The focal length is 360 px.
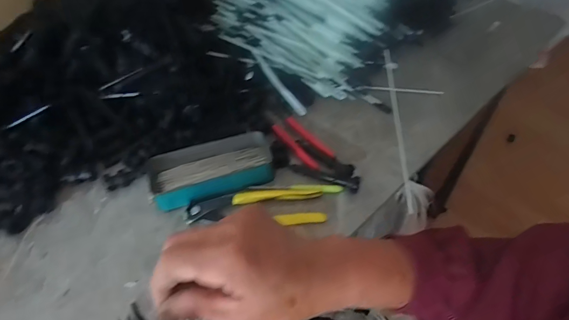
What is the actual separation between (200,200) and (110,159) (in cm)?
15.1

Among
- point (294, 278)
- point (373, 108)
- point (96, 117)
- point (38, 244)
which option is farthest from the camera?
point (373, 108)

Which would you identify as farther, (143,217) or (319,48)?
(319,48)

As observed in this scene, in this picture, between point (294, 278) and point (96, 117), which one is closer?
point (294, 278)

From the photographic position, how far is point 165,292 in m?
0.22

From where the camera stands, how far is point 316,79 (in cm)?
53.8

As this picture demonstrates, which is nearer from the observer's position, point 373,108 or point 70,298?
point 70,298

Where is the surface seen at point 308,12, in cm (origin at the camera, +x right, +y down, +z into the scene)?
(3.9, -23.9, 57.4)

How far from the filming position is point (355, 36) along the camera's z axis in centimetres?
53.8

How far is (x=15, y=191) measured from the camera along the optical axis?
440 millimetres

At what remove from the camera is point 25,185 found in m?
0.44

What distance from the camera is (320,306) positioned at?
9.15 inches

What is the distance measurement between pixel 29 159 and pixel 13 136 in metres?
0.04

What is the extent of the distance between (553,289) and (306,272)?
17.2 centimetres

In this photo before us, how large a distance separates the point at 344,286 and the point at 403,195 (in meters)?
0.59

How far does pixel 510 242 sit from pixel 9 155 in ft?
1.80

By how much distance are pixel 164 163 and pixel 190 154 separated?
0.109 feet

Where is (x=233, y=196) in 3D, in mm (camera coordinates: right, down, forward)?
(-63, 44, 432)

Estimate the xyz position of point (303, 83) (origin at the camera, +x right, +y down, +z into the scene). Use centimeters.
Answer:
(2.9, -11.7, 54.7)

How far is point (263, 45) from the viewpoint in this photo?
1.868ft

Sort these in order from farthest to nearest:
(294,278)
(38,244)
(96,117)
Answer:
(96,117) → (38,244) → (294,278)

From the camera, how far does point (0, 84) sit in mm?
478

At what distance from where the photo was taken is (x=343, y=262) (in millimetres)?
244
